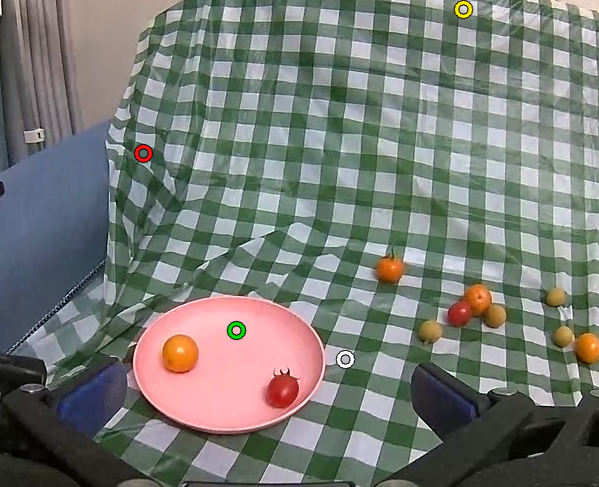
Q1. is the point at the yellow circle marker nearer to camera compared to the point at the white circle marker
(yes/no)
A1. no

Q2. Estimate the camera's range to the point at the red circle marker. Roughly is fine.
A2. Its depth is about 25 inches.

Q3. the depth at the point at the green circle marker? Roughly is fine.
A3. 20 inches, roughly.

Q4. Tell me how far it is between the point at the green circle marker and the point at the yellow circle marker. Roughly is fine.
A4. Just about 26 inches.

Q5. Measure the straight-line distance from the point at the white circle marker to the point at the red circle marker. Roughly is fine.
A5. That's roughly 17 inches.

